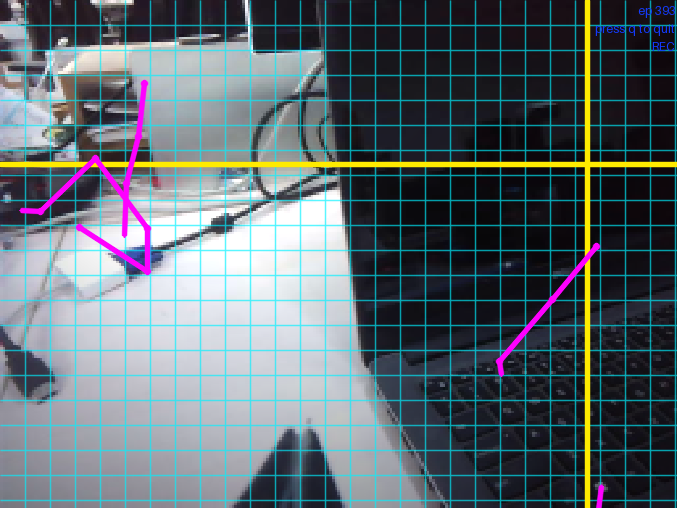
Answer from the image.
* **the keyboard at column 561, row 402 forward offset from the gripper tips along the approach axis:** 14 cm
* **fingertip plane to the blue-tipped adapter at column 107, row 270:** 28 cm
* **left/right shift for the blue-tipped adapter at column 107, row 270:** left 20 cm
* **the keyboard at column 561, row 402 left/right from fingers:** right 13 cm
